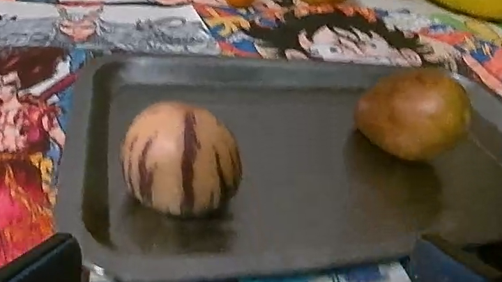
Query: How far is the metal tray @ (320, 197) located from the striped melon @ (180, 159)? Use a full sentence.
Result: Between the metal tray @ (320, 197) and the striped melon @ (180, 159), the distance is 8.5 centimetres.
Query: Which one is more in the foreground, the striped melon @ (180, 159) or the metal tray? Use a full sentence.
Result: Out of the striped melon @ (180, 159) and the metal tray, closest to the camera is the striped melon.
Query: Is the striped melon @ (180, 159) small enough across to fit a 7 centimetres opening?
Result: Yes
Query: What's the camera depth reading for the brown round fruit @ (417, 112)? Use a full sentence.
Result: The brown round fruit @ (417, 112) has a depth from the camera of 26.4 centimetres.
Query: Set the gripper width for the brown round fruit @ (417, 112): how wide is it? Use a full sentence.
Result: From the image, the width of the brown round fruit @ (417, 112) is estimated at 5.8 centimetres.
